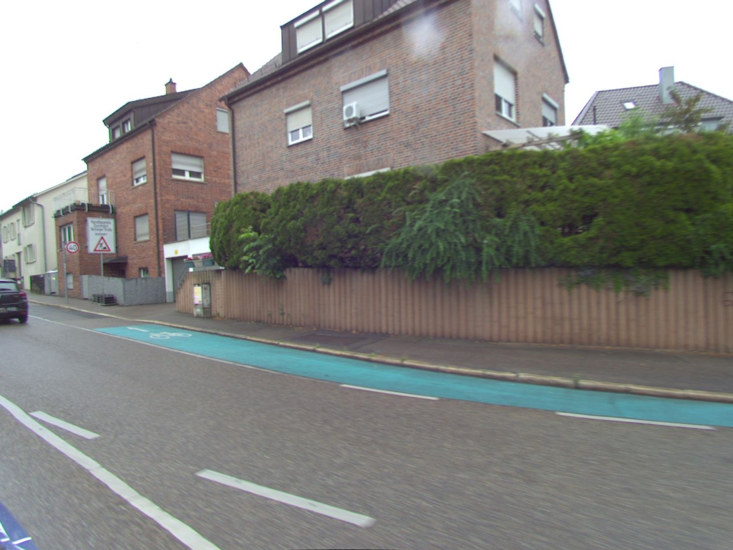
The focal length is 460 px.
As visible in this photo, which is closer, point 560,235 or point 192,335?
point 560,235

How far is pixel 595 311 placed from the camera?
31.3 feet

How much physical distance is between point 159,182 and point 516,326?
18.8 metres

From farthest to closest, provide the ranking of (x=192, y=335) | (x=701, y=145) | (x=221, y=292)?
(x=221, y=292) → (x=192, y=335) → (x=701, y=145)

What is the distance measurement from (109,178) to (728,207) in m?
28.0

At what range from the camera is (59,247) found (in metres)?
26.1

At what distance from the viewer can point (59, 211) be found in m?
25.9

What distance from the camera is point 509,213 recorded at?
947cm

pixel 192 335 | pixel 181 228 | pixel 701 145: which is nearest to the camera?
pixel 701 145

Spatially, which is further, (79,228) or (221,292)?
(79,228)

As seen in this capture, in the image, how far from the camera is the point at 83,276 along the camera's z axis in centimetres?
2422

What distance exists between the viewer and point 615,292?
945 cm

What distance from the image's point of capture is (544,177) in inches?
368

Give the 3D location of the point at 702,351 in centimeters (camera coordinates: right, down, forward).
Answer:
(654, 146, 920)

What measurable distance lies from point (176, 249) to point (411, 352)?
15.4 m

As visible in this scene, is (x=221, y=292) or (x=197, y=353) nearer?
(x=197, y=353)

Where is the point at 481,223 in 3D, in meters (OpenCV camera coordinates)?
(2.37, -1.03, 9.58)

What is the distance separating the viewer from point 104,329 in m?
14.4

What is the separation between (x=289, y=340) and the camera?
1126cm

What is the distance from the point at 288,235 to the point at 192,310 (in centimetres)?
643

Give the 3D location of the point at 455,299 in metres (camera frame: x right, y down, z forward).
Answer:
(1.99, 0.54, 10.35)

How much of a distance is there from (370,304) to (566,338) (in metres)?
4.45

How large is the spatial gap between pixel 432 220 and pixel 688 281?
5103mm
